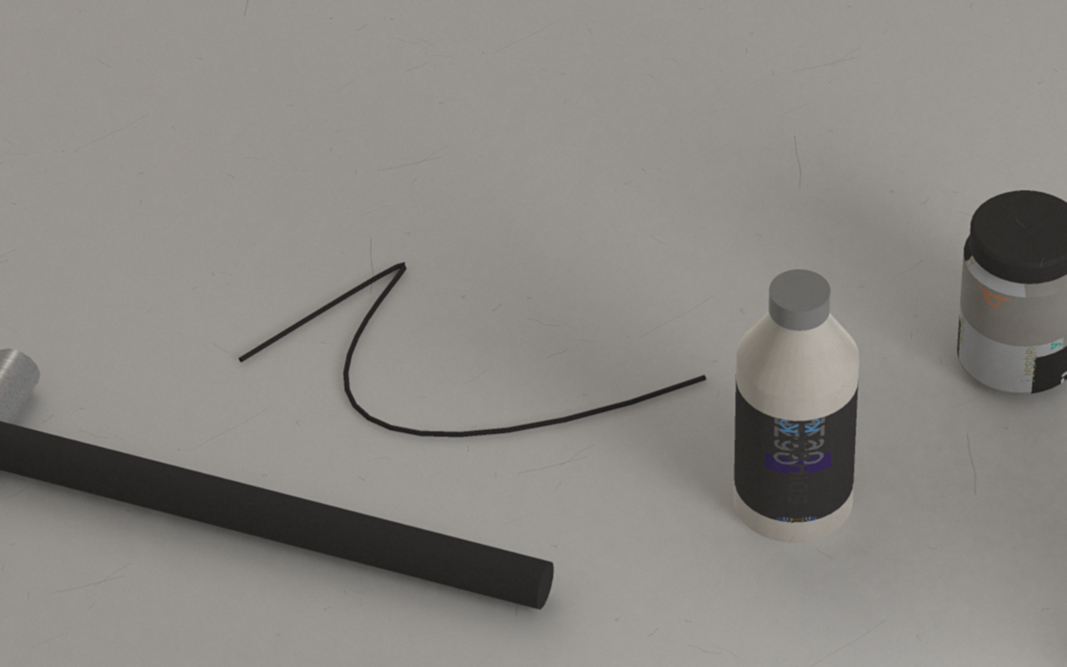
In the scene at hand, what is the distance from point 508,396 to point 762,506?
16.6 cm

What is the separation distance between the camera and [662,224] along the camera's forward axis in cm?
234.0

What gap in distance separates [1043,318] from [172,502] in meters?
0.46

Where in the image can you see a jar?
[1015,293]

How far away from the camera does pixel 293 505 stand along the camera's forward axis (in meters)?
2.16

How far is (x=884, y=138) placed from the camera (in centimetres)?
238.7

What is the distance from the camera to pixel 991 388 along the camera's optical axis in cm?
223.5

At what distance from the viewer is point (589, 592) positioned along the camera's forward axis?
2.15 meters

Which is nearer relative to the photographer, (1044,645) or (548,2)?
(1044,645)

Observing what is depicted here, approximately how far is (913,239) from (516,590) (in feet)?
1.13

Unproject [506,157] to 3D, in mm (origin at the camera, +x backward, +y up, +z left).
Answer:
(-2382, 98, 15)

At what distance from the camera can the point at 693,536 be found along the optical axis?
217.2 centimetres

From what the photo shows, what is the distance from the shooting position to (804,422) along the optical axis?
2.11 meters

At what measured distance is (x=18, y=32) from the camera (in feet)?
8.10

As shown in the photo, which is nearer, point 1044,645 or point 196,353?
point 1044,645

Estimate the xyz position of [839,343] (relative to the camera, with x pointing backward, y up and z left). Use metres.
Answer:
(-2.102, -0.005, -0.150)

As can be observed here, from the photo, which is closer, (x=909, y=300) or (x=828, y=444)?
(x=828, y=444)

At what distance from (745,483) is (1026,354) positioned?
0.17 metres
